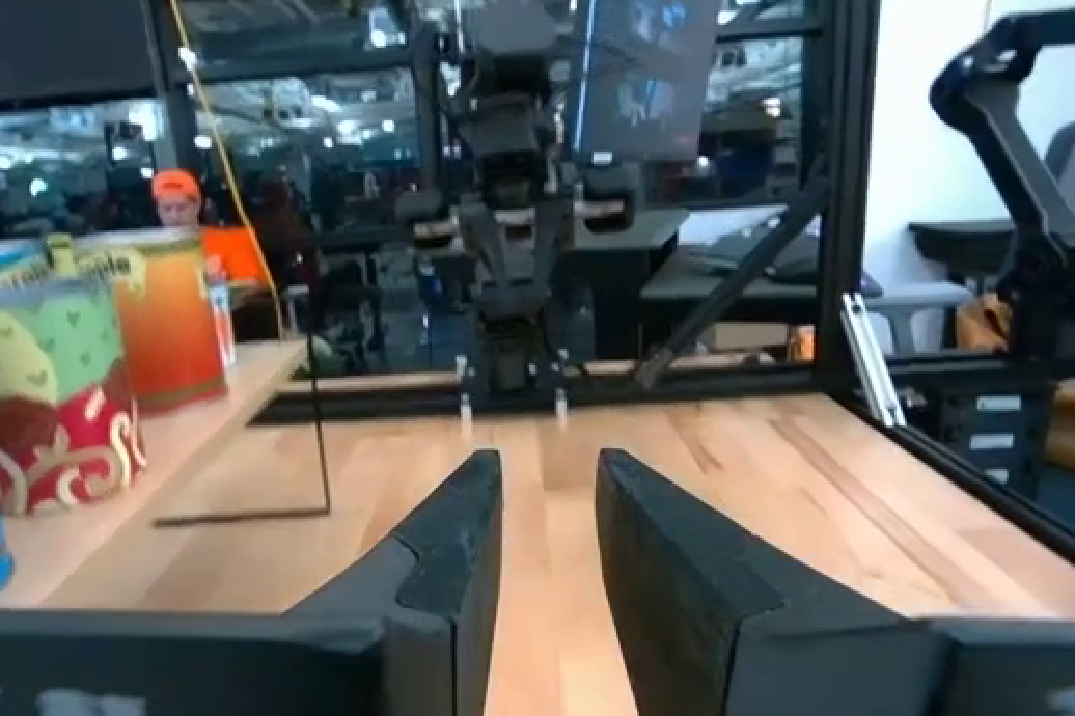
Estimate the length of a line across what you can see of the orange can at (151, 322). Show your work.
Actual span ≈ 9.9 cm
Endpoints: (135, 231), (167, 409)
Span in pixels = sqrt((167 - 135)^2 + (409 - 231)^2) = 181 px
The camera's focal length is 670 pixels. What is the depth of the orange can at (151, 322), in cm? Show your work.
Depth = focal length * actual span / span in pixels = 670 * 9.9 / 181 = 36.6 cm
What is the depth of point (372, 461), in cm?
66.2
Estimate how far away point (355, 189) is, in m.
3.412
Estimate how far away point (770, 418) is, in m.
0.697
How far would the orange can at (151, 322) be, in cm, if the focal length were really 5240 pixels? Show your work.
Depth = focal length * actual span / span in pixels = 5240 * 9.9 / 181 = 286.6 cm
